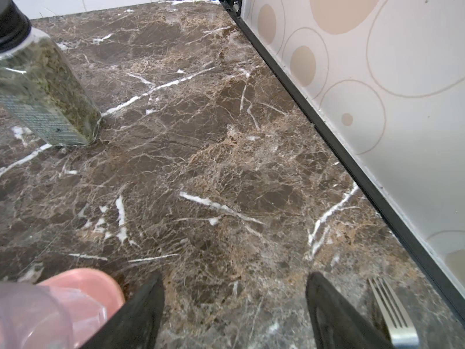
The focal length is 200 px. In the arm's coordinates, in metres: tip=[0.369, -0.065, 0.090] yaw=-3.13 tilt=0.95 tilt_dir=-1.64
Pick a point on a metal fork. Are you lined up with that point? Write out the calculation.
Metal fork: at (392, 311)
Spot straight below the gripper: (224, 283)
Gap right in the picture ≈ 0.139 m
Gap up in the picture ≈ -0.022 m
Picture right, in the arm's axes = (cos(yaw), sin(yaw)) = (cos(-3.13), sin(-3.13)) = (-1.000, -0.012)
Picture up, in the arm's axes = (-sin(yaw), cos(yaw)) = (0.012, -1.000)
Move = gap right × picture right + gap up × picture up = 0.139 × (-1.000, -0.012) + (-0.022) × (0.012, -1.000) = (-0.139, 0.020) m
Goal = tip + move = (0.369, -0.065) + (-0.139, 0.020) = (0.230, -0.045) m
Length of the move = √((-0.139)² + 0.020²) = 0.140 m
Lined up (within 0.02 m)? 0.140 ≥ 0.02, so no
